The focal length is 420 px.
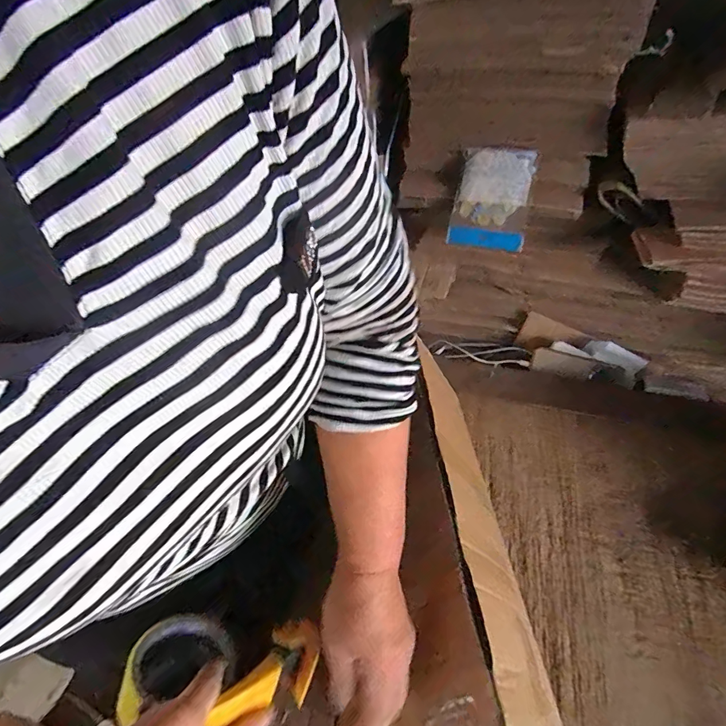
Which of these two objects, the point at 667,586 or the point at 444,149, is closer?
the point at 667,586

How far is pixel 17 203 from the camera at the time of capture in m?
0.127

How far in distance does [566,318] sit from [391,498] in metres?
0.634

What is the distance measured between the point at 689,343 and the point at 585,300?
0.189 m

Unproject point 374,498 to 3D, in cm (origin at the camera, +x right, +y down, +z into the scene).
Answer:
(0.9, 10.9, 34.3)

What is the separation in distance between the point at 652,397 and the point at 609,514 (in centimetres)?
26.4

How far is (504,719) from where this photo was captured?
0.310 metres

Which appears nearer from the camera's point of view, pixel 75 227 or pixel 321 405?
pixel 75 227

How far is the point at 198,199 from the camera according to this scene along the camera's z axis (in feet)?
0.526

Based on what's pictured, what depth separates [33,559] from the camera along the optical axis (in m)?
0.169

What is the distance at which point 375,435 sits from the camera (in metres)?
0.345

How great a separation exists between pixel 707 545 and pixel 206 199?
0.701 metres

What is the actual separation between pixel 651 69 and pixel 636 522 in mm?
713

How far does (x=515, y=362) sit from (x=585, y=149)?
1.248ft

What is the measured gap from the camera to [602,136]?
0.685m

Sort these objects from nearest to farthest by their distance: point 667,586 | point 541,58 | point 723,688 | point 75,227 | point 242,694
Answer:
point 75,227
point 242,694
point 723,688
point 667,586
point 541,58

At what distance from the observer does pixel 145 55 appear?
0.133m

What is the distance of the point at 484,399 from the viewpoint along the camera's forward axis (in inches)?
29.72

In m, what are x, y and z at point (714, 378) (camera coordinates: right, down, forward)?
(0.627, 0.027, 0.755)

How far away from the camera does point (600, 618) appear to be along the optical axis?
504 mm

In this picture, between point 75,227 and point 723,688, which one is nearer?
point 75,227

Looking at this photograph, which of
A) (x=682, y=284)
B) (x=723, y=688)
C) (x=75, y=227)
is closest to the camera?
(x=75, y=227)

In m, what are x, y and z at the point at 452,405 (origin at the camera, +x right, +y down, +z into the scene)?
(0.153, 0.071, 0.721)
